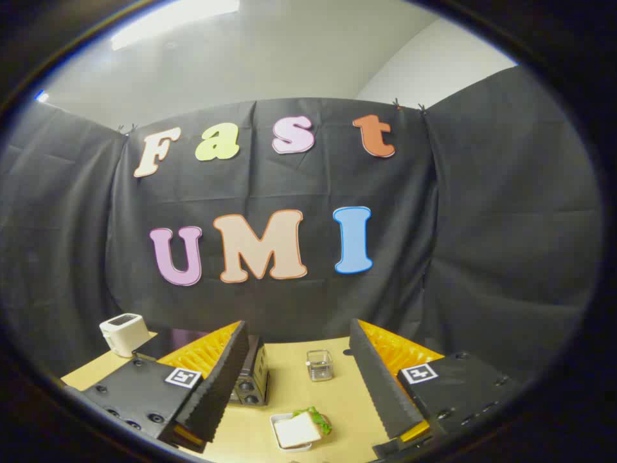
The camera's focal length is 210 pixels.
sensor-to-point at (444, 322) distance: 29.1 in
measured depth of the counter at (290, 379): 21.1 in
the counter at (290, 379) / the point at (444, 322) distance: 28.7 in
the point at (481, 223) z-depth: 25.3 in
the point at (293, 259) depth from viewpoint: 33.0 in
viewer distance to the point at (295, 345): 31.1 in
depth to the point at (182, 148): 34.0 in
